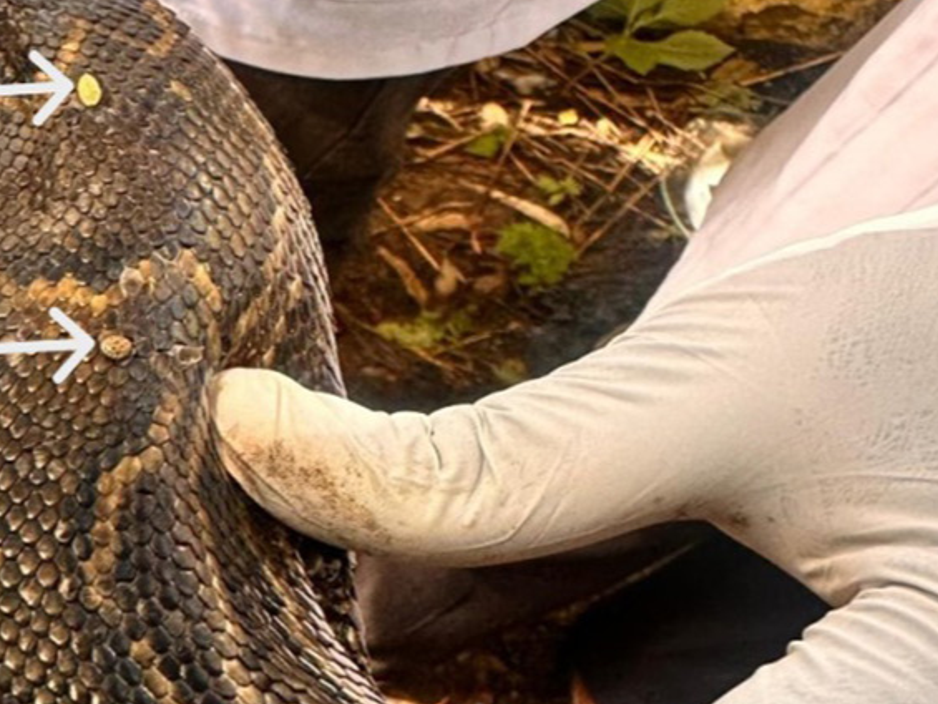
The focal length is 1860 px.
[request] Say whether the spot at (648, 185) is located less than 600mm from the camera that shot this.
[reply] Nope.
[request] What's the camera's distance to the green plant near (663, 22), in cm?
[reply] 98.9cm.
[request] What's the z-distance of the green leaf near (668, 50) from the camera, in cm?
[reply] 97.2cm.
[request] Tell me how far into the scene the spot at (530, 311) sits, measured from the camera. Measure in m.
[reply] 0.933m.
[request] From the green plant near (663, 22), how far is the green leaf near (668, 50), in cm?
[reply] 2.6cm.
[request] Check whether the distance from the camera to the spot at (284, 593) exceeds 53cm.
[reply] Yep.
